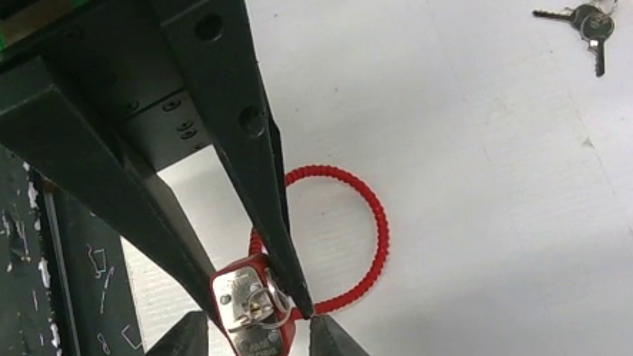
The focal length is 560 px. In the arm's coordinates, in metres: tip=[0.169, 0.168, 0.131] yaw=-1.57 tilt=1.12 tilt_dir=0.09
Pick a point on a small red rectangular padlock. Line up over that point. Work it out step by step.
Small red rectangular padlock: pixel (253, 308)
Where the gripper would land: (272, 336)
Offset right in the picture ≈ -0.006 m
Offset up in the picture ≈ 0.008 m
Picture right, in the arm's axes = (cos(yaw), sin(yaw)) = (cos(-1.57), sin(-1.57)) = (0.001, -1.000)
Picture up, in the arm's axes = (-sin(yaw), cos(yaw)) = (1.000, 0.001)
Move = offset right × picture right + offset up × picture up = -0.006 × (0.001, -1.000) + 0.008 × (1.000, 0.001) = (0.008, 0.006) m
Target = tip + move = (0.169, 0.168) + (0.008, 0.006) = (0.177, 0.174) m
Distance to move = √(0.008² + 0.006²) = 0.010 m
Lined up already (within 0.02 m)? 0.010 < 0.02, so yes
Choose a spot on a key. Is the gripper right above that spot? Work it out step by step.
Key: pixel (596, 29)
Where the gripper would land: (272, 336)
Offset right in the picture ≈ 0.147 m
Offset up in the picture ≈ 0.157 m
Picture right, in the arm's axes = (cos(yaw), sin(yaw)) = (cos(-1.57), sin(-1.57)) = (0.001, -1.000)
Picture up, in the arm's axes = (-sin(yaw), cos(yaw)) = (1.000, 0.001)
Move = offset right × picture right + offset up × picture up = 0.147 × (0.001, -1.000) + 0.157 × (1.000, 0.001) = (0.157, -0.147) m
Target = tip + move = (0.169, 0.168) + (0.157, -0.147) = (0.326, 0.021) m
Distance to move = √(0.157² + (-0.147)²) = 0.215 m
Lined up (within 0.02 m)? 0.215 ≥ 0.02, so no
